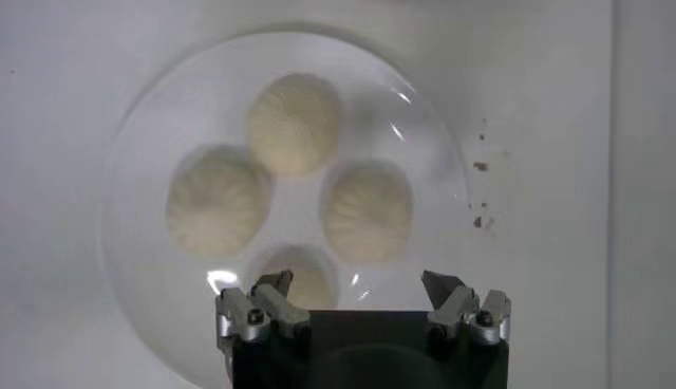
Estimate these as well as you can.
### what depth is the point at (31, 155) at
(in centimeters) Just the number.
29.2

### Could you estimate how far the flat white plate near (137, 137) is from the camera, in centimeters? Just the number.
28.3

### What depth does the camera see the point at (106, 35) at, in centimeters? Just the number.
30.2

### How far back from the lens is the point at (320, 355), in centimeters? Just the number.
13.5

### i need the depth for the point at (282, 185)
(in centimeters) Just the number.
32.0

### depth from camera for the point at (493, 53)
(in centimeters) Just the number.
35.9

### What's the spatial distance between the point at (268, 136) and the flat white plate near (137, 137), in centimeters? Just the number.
10.5

